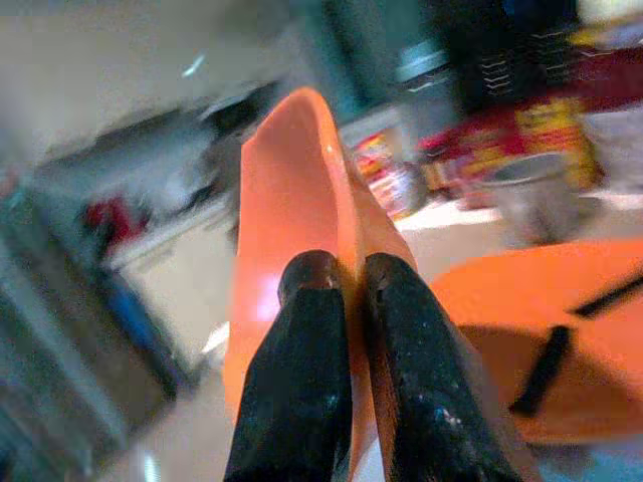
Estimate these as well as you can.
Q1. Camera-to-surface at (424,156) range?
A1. Around 67.5 centimeters.

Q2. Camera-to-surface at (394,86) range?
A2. Around 70.9 centimeters.

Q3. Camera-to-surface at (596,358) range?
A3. Around 24.4 centimeters.

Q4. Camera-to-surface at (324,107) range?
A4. Around 13.2 centimeters.

